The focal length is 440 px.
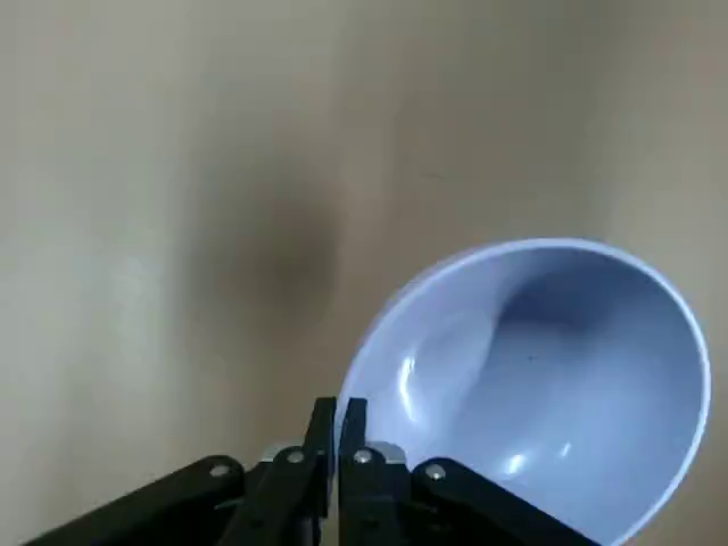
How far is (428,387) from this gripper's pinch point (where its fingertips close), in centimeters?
3.9

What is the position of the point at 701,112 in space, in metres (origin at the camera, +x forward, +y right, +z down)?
(0.299, 0.229, -0.115)

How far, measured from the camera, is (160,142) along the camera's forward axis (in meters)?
0.246

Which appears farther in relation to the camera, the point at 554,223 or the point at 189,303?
the point at 554,223

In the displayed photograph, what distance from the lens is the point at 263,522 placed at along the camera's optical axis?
0.078 m

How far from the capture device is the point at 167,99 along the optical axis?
0.796 ft

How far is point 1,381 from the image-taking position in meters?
0.255

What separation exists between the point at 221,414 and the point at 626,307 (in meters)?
0.237

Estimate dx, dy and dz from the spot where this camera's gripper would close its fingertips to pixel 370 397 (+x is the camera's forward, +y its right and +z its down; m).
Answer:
(0.005, 0.010, -0.008)

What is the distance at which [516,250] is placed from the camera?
13.6cm

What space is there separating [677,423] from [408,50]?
0.755 ft

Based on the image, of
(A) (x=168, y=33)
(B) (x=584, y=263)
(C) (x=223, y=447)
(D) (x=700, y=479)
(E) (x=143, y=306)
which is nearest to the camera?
(B) (x=584, y=263)

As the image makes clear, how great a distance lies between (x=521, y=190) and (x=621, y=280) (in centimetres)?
15.8

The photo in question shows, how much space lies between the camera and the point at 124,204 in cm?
24.9

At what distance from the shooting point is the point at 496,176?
284mm

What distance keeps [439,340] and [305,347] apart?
0.438 feet

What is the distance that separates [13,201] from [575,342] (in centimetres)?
29.0

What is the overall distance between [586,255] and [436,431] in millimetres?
90

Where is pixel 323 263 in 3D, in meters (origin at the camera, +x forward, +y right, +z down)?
(0.275, -0.026, -0.010)

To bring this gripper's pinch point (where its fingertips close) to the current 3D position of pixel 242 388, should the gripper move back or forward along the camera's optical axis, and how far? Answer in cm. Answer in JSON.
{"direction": "forward", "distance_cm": 12.5}

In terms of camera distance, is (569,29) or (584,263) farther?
(569,29)

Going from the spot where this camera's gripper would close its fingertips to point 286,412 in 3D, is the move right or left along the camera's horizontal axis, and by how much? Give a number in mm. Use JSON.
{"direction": "left", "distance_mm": 44}

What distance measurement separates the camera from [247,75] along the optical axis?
24.7 cm

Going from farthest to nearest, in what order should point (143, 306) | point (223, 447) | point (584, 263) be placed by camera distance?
point (223, 447) > point (143, 306) > point (584, 263)

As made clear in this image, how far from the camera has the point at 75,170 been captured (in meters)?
0.241

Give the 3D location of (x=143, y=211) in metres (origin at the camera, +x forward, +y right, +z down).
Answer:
(0.251, -0.127, -0.039)

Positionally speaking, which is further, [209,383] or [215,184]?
[209,383]
